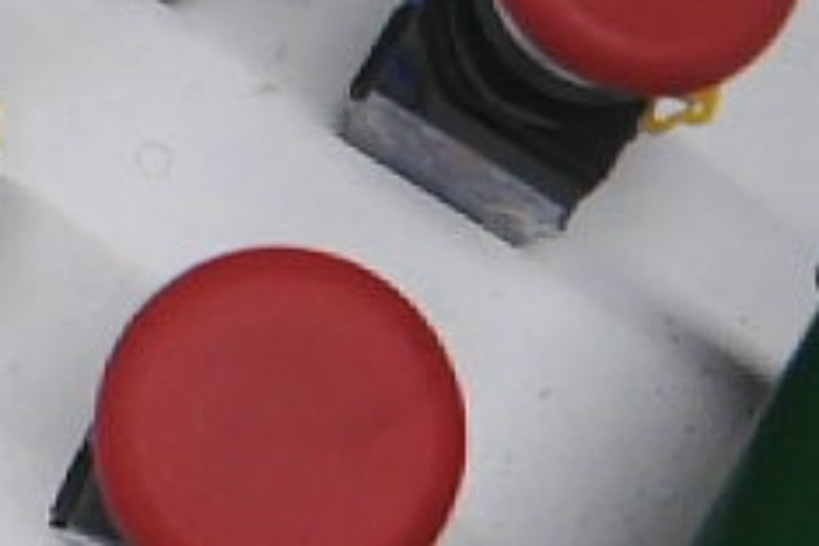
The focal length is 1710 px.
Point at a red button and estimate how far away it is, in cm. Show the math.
Position in the image: (278, 414)
Opposite edges: (128, 333), (434, 537)
Span in the image = √((434 − 128)² + (537 − 333)²) = 368 px
Physical span ≈ 3.7 cm
Depth = focal length × physical span / span in the image = 1710 × 3.7 / 368 = 17.2 cm
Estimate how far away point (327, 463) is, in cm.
17.2
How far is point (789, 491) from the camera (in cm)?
19.1
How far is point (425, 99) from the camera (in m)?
0.231
